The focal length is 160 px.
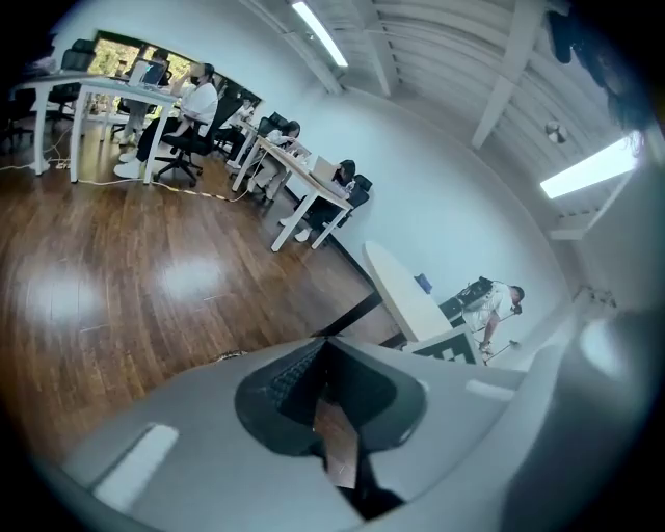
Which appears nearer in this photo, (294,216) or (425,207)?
(294,216)

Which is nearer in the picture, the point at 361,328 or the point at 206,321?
the point at 206,321

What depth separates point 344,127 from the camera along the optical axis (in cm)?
215.6

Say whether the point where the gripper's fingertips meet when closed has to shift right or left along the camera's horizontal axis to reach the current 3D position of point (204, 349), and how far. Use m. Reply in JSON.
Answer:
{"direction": "left", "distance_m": 0.552}

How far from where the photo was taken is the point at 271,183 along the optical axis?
180.5 centimetres

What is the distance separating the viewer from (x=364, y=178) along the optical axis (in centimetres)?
209.1

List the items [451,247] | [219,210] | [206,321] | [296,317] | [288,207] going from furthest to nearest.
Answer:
[288,207]
[451,247]
[219,210]
[296,317]
[206,321]

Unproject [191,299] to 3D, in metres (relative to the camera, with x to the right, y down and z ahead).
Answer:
(-0.686, 0.182, 0.625)

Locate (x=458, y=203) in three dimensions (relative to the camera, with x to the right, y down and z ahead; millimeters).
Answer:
(1697, -790, 1623)

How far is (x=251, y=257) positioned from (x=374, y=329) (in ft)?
4.31

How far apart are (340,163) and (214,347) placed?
1963 mm

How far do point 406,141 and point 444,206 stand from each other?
1.09 meters

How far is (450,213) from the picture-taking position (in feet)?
5.56

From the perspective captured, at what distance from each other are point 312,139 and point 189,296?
10.009ft

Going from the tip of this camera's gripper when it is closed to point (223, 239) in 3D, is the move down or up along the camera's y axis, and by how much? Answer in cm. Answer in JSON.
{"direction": "up", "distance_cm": 23.4}

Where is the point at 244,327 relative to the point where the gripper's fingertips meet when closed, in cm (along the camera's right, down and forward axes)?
(-45.0, 28.7, 62.3)

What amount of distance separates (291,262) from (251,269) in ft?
1.39

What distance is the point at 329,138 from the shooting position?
228.6 centimetres

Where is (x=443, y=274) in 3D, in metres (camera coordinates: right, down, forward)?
(1.533, 0.153, 1.823)

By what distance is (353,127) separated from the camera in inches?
82.46

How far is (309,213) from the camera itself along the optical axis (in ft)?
6.05

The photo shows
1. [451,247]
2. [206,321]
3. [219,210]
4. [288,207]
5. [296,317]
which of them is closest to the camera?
[206,321]

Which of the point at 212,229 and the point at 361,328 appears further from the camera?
the point at 361,328

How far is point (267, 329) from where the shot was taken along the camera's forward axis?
2.672 feet

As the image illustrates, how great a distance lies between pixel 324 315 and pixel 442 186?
85.30 inches

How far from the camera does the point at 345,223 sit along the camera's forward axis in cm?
237.0

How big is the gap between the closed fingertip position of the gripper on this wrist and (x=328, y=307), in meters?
1.26
